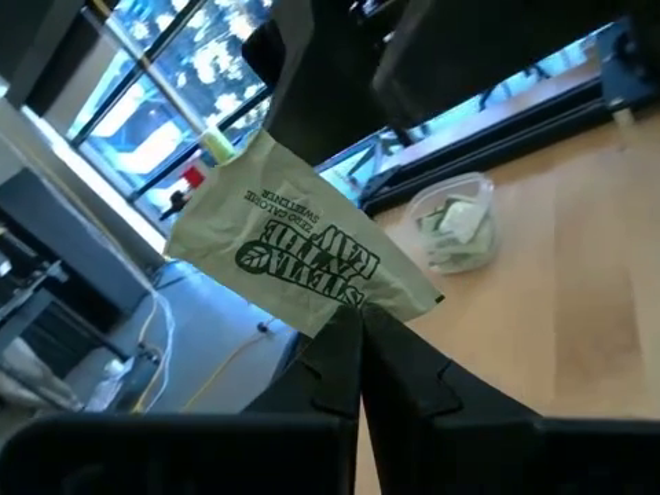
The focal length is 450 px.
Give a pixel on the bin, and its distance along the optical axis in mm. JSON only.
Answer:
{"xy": [455, 228], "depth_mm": 403}

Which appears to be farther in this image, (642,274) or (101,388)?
(101,388)

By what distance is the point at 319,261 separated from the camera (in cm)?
10.8

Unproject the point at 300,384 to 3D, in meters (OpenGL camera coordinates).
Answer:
(-0.005, -0.021, -0.067)

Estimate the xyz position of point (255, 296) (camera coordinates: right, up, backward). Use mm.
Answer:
(-19, -12, -110)

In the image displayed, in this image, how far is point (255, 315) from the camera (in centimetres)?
269.2

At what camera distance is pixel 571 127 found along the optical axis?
0.474 metres

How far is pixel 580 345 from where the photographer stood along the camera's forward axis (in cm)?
30.3

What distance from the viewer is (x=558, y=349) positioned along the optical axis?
0.311 meters

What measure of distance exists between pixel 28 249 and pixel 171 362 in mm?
1135

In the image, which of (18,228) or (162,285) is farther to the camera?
(162,285)

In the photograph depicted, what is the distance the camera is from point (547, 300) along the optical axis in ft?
1.134

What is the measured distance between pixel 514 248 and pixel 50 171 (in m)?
4.584

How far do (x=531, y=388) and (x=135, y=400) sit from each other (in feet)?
9.724

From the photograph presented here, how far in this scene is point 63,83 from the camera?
148.89 inches

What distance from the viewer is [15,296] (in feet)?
8.451

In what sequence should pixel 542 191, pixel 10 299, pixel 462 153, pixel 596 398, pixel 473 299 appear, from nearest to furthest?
1. pixel 596 398
2. pixel 473 299
3. pixel 542 191
4. pixel 462 153
5. pixel 10 299

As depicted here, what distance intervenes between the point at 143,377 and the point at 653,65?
10.119 ft
